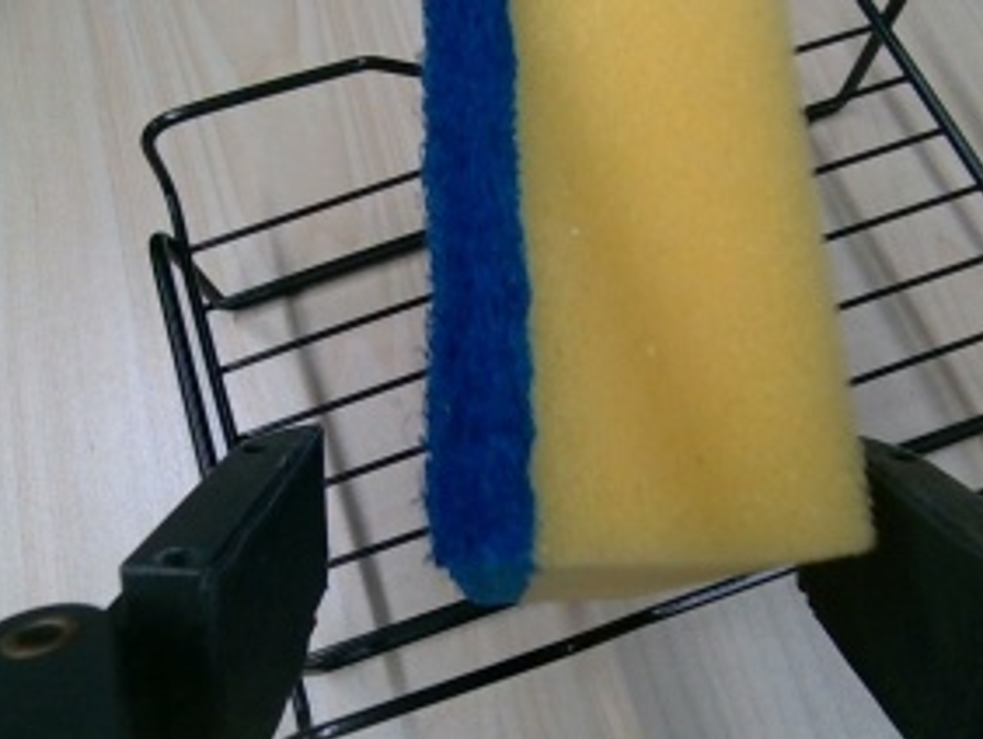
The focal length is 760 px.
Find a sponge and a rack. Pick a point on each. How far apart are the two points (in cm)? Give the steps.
Sponge: at (643, 461), depth ≈ 6.0 cm
Rack: at (287, 301), depth ≈ 22.6 cm
Offset across the image ≈ 8.2 cm
Depth offset = 22.6 - 6.0 = 16.6 cm
Straight-line distance = sqrt(offset across the image^2 + depth offset^2) = sqrt(8.2^2 + 16.6^2) = 18.5 cm
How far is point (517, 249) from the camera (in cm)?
6.6
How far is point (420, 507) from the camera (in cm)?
20.5
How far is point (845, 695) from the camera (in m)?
0.186
